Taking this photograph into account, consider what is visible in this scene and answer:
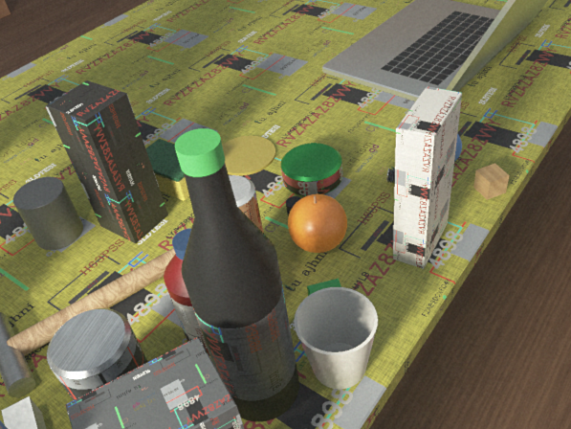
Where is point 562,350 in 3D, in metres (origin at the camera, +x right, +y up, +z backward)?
(0.653, -0.321, -1.329)

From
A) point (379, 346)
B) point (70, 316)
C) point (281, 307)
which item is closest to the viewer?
point (281, 307)

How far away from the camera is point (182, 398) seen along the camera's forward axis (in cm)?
37.4

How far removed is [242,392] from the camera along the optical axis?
50.9 centimetres

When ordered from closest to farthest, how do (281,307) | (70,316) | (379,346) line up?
(281,307) < (379,346) < (70,316)

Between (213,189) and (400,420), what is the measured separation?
1035 mm

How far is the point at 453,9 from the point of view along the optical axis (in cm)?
112.7

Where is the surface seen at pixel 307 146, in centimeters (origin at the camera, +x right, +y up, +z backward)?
(3.1, 9.7, -80.4)

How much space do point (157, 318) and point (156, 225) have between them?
0.157 metres

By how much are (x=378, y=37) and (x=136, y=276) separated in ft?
2.203

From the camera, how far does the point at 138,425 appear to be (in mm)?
364

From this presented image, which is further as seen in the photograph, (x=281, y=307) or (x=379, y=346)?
(x=379, y=346)

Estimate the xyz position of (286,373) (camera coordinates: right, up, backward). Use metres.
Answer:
(0.001, -0.145, -0.516)

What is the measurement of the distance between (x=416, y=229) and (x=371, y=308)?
133 millimetres

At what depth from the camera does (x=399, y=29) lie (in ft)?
3.571

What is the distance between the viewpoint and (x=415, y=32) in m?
1.072

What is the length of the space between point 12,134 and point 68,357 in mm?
625

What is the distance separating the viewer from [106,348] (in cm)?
49.2

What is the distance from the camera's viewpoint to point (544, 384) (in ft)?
4.176

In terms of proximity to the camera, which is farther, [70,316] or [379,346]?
[70,316]

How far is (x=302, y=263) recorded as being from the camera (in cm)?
68.7

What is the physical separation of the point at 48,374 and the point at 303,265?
0.306 meters
